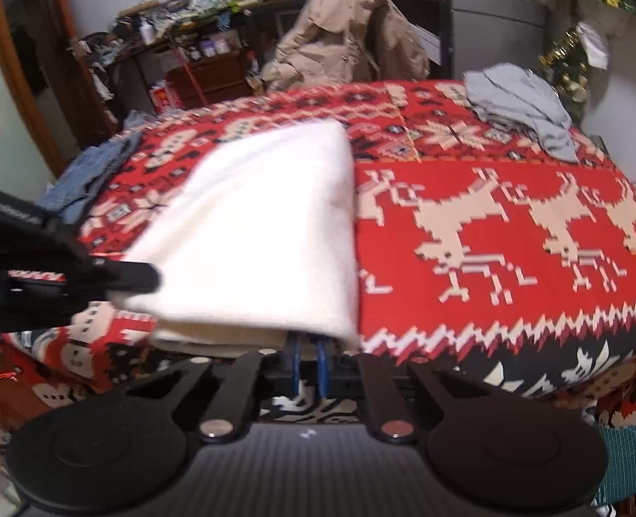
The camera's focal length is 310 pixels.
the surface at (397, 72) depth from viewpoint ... 94 cm
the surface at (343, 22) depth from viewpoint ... 73 cm
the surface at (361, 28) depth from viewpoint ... 73 cm
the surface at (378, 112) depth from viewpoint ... 42 cm
